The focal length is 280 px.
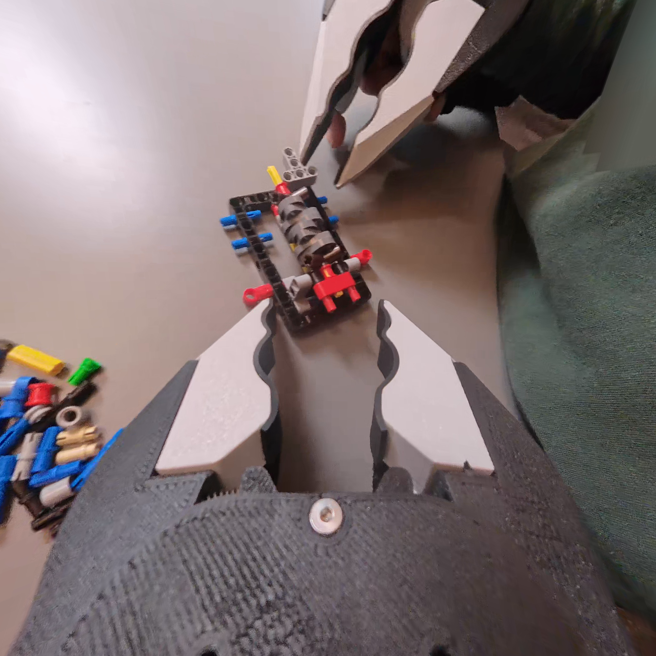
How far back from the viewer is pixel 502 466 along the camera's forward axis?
62mm

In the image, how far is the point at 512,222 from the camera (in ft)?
0.791

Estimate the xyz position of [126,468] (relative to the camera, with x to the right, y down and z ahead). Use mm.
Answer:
(-45, 31, 61)

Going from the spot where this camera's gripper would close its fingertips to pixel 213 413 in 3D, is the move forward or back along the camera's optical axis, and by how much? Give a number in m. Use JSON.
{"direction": "back", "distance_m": 0.079}

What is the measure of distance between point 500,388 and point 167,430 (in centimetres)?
21.0

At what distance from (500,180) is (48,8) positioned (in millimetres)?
358

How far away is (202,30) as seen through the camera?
20.0 centimetres

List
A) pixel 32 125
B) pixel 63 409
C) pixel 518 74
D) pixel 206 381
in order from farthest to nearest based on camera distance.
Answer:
pixel 518 74 → pixel 32 125 → pixel 63 409 → pixel 206 381

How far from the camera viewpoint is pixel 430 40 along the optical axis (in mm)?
139

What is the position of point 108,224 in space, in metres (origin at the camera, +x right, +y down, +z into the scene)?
(-0.113, -0.053, 0.142)

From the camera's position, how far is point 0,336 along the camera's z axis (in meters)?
0.116

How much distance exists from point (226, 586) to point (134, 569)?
1.5 cm

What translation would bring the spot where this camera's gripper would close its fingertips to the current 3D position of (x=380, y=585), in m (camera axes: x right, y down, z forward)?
(0.008, 0.054, -0.110)

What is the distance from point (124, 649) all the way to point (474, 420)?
0.077m

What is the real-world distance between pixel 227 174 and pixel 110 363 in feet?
0.419

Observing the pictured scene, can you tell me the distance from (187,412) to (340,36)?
19.3 centimetres

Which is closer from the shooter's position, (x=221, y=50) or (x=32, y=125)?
(x=32, y=125)

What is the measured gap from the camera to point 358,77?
177mm

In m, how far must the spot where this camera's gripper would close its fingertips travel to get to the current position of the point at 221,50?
0.209

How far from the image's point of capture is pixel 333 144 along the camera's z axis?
201 mm

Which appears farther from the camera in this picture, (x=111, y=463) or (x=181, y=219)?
(x=181, y=219)

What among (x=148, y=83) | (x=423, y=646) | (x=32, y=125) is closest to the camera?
(x=423, y=646)

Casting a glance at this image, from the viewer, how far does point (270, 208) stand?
6.86 inches

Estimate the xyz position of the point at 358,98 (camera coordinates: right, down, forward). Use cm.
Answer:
(2.6, -19.7, 23.6)

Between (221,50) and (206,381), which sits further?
(221,50)

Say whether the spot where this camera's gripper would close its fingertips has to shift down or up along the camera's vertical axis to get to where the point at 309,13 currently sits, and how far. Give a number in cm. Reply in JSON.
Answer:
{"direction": "up", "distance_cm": 26.8}

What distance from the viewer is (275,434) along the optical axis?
2.91 inches
